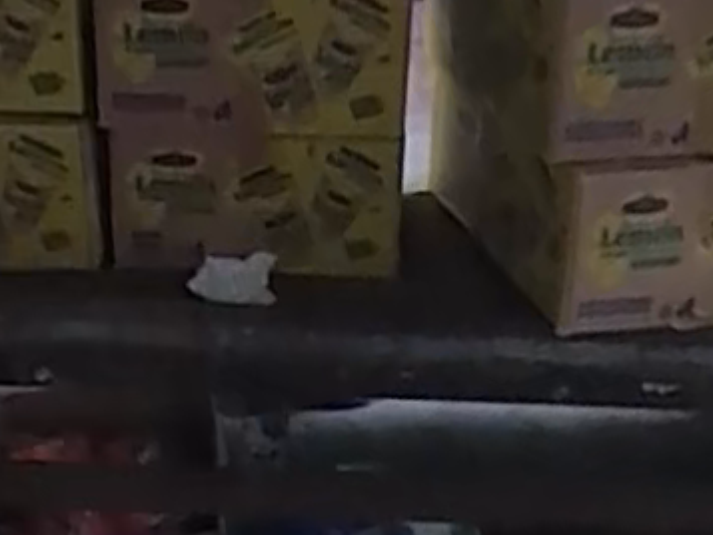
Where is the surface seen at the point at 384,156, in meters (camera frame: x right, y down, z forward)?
(0.022, -0.089, 1.012)

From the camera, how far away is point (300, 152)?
3.366 ft

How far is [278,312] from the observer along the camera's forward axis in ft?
3.206

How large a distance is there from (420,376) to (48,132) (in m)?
0.355

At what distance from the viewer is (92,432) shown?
1402 millimetres

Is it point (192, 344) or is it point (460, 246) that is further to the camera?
point (460, 246)

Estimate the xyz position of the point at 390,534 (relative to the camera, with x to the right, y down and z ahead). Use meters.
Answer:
(0.035, 0.273, 1.294)

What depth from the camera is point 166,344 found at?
0.943 meters

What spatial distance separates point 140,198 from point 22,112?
0.125 m

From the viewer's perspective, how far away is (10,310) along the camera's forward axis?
0.945 metres

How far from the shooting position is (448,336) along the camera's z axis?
0.963 metres

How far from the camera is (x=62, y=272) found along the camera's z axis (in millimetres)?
1023

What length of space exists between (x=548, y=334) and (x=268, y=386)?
21.8cm

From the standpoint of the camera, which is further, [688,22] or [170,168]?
[170,168]

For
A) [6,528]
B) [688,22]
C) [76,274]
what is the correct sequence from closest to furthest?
[688,22]
[76,274]
[6,528]

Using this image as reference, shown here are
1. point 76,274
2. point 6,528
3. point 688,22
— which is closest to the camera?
point 688,22

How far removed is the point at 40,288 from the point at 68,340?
0.070 m

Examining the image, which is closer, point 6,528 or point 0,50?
point 0,50

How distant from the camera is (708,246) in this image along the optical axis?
963 mm

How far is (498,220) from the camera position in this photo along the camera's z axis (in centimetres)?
113.1

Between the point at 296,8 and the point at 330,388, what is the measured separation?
297 mm

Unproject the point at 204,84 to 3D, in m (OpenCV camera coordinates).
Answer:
(-0.121, -0.146, 0.997)

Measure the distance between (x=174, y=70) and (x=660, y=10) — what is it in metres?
0.370
